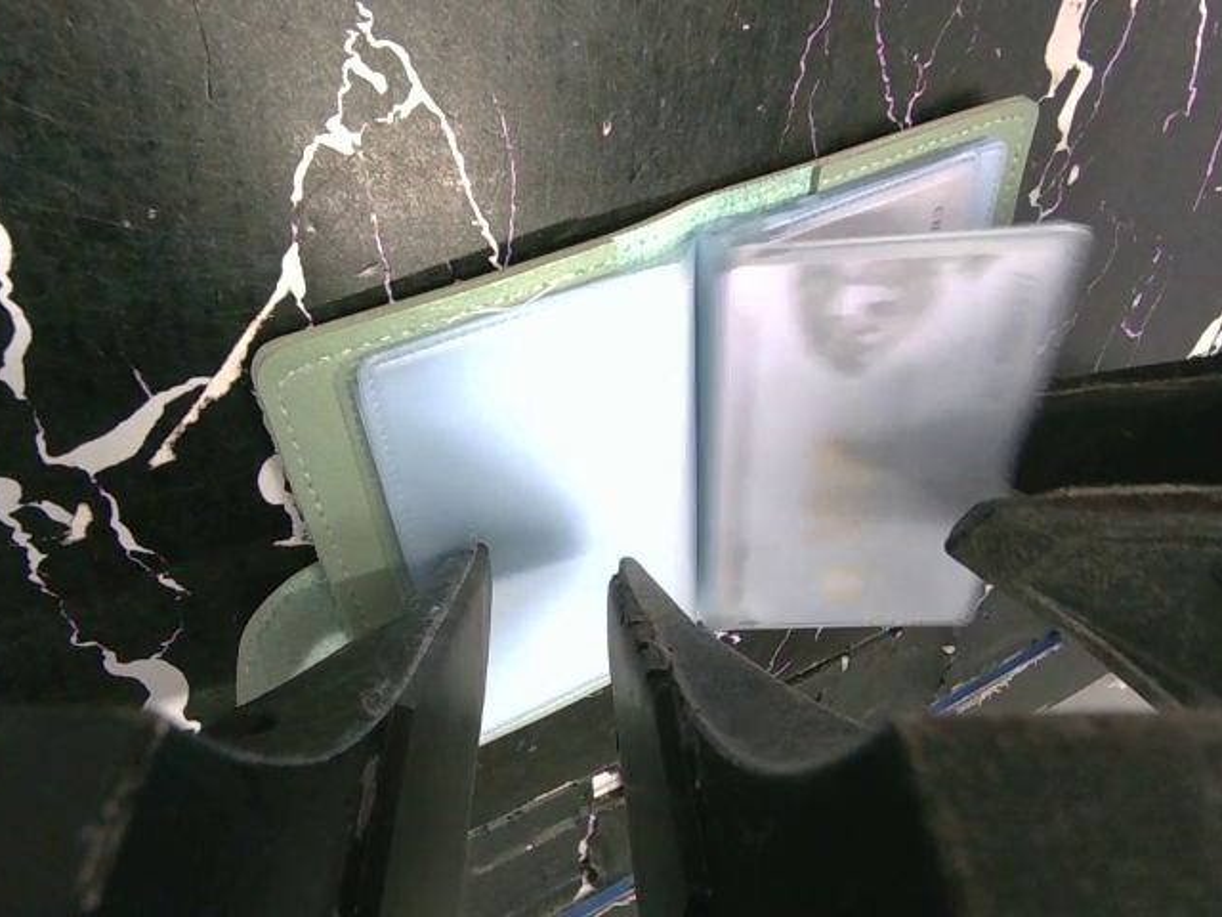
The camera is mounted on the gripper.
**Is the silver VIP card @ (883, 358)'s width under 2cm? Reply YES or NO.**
NO.

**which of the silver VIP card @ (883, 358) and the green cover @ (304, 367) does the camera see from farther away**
The silver VIP card.

